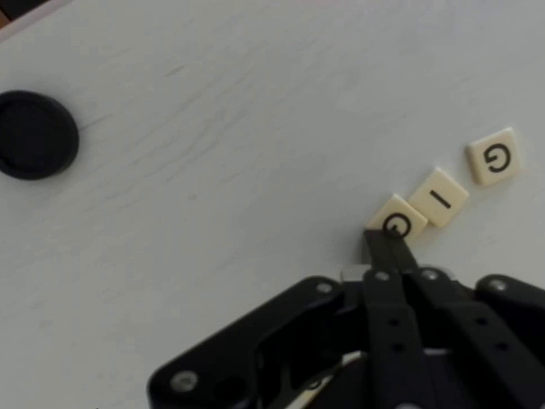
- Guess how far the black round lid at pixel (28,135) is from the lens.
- Around 0.157 m.
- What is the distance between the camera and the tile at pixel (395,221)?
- About 0.167 m.
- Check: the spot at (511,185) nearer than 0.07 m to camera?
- Nope.
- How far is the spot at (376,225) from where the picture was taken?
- Estimated at 0.168 m.
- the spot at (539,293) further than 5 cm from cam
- Yep.
